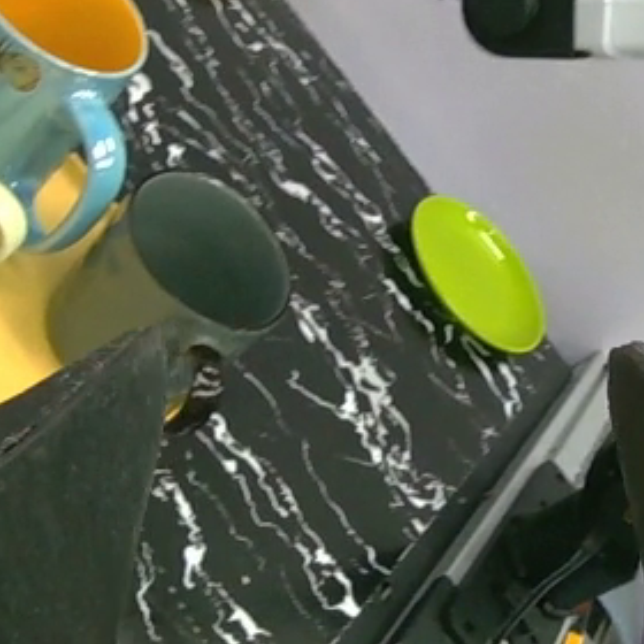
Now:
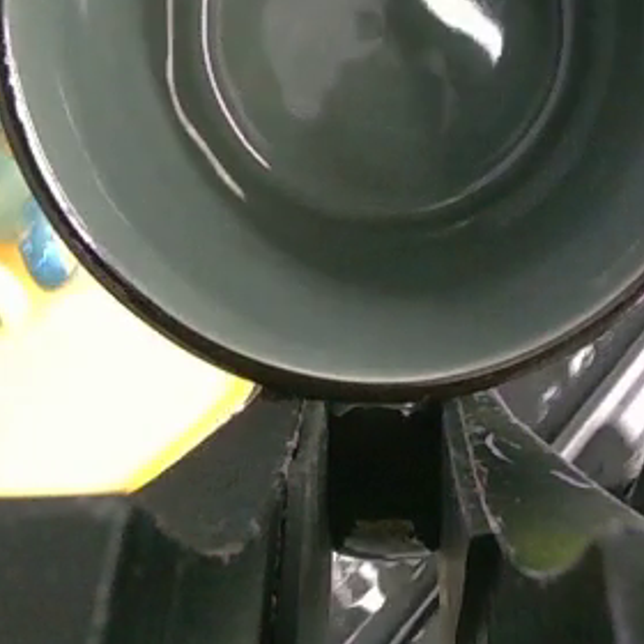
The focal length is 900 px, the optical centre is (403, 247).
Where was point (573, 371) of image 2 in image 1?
[506, 415]
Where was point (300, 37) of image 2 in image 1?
out of view
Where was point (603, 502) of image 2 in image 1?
on the gripper
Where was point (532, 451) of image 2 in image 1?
on the gripper
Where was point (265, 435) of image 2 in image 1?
on the gripper
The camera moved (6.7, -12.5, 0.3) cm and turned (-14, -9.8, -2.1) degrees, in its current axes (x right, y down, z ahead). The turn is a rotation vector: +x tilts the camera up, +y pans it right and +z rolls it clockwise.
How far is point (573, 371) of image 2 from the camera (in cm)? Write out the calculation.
In image 1: (506, 415)
Lens distortion: small
With the camera's turn undone = (506, 415) rotated by (14, 9.8, 2.1) degrees = (662, 201)
Shift in y = 201 − 371 = -170 px
Pixels from centre = 201 − 247 = -46 px
Depth = (focal length × move down − pixels from centre × move ahead) / shift = (900 × (-12.5) − (-46) × 0.3) / (-170) = (-11250 − (-13.8)) / (-170) = -11236.2 / (-170) = 66.1 cm
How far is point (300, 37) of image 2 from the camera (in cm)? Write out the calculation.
In image 1: out of view, so can't triangulate
Depth by eye ≈ 13.4 cm
